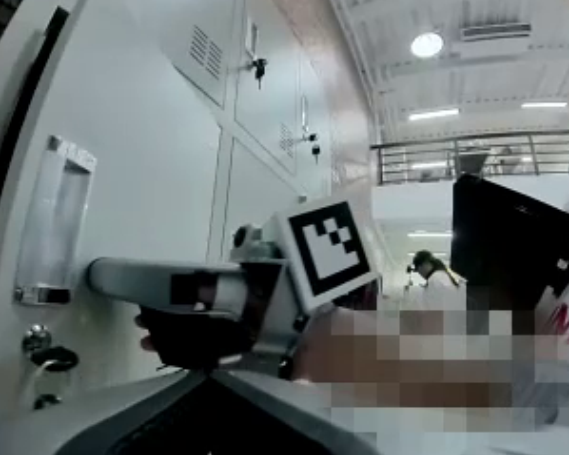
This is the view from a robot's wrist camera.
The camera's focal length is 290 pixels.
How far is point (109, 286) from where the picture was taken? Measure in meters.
0.164 m
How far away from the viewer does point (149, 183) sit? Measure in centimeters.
25.5 cm
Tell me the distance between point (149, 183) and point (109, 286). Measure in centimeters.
12.4 cm
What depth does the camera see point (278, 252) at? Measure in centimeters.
18.7 cm
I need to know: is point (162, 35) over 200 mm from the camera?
yes
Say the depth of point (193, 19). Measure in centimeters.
35.3 cm
